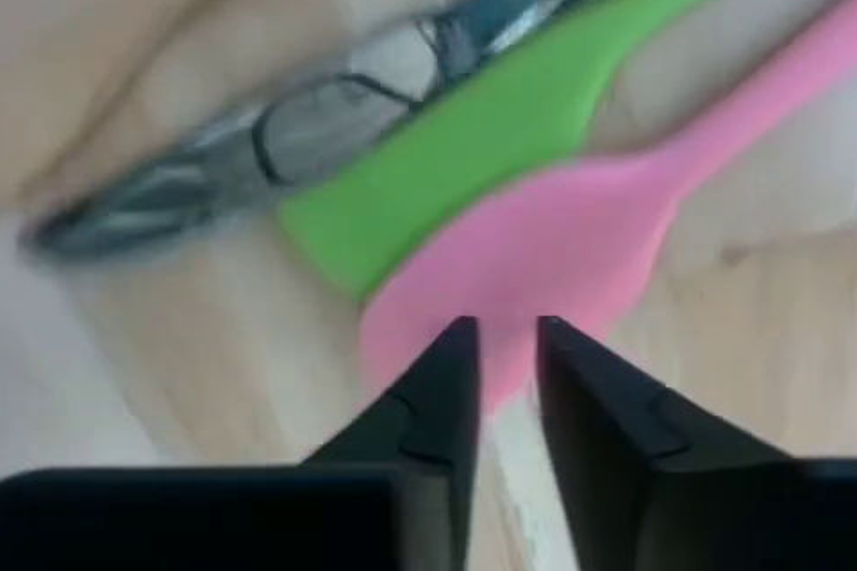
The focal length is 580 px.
Prompt: How far sideways, vertically and forward or back is the pink spatula located at (x=540, y=252) from the tool tip?
Response: 0.4cm to the right; 1.6cm up; 0.7cm forward.

Prompt: what's the forward distance to the metal spoon located at (x=306, y=127) from the fingertips along the gripper's pointing direction
Response: 1.4cm.

Prompt: How far forward of the tool tip is the green spatula located at (x=484, y=127), along the tool axis?
Response: 0.8cm.

